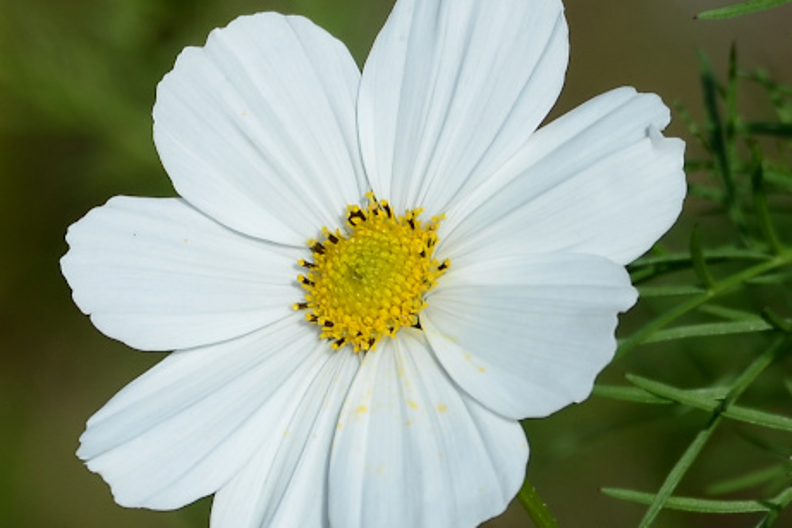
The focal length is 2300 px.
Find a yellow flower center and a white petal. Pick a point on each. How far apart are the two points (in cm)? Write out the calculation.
Yellow flower center: pixel (370, 274), depth ≈ 23.8 cm
White petal: pixel (284, 508), depth ≈ 23.2 cm
Offset in the image plane ≈ 2.6 cm
Depth offset = 23.8 - 23.2 = 0.6 cm
Distance = sqrt(offset in the image plane^2 + depth offset^2) = sqrt(2.6^2 + 0.6^2) = 2.7 cm
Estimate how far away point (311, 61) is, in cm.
24.2
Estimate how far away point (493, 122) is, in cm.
23.4
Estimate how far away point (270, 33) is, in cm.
24.0
